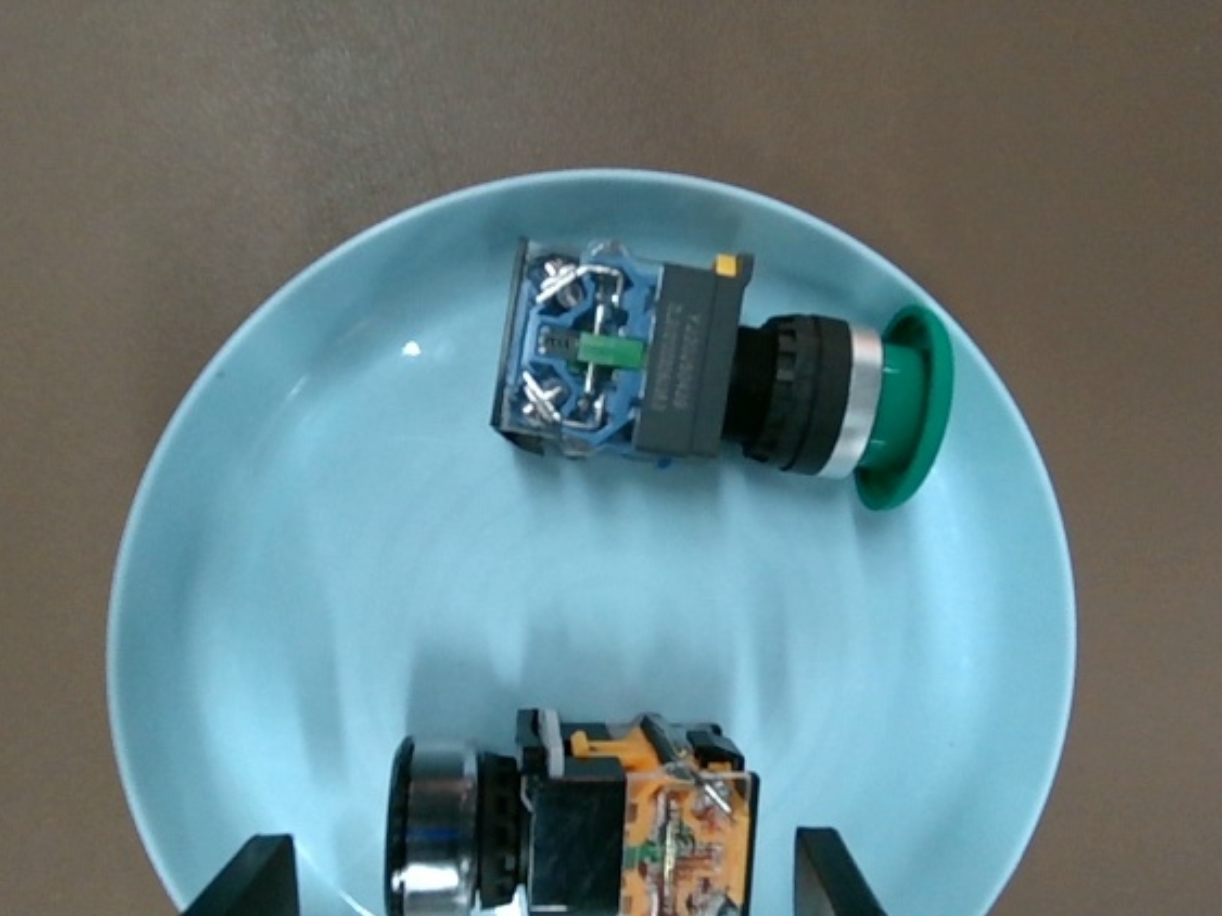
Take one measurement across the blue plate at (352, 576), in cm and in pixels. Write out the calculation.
Actual span ≈ 18.2 cm
Edge pixels: (111, 606), (1073, 606)
Span in pixels = 1073 − 111 = 962 px
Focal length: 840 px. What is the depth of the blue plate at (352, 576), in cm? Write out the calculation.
Distance = focal length × actual span / span in pixels = 840 × 18.2 / 962 = 15.9 cm
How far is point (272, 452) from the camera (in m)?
0.16
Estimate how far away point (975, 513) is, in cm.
17.4
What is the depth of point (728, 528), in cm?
17.5
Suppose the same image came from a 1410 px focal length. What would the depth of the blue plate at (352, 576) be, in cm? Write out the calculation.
Distance = focal length × actual span / span in pixels = 1410 × 18.2 / 962 = 26.7 cm
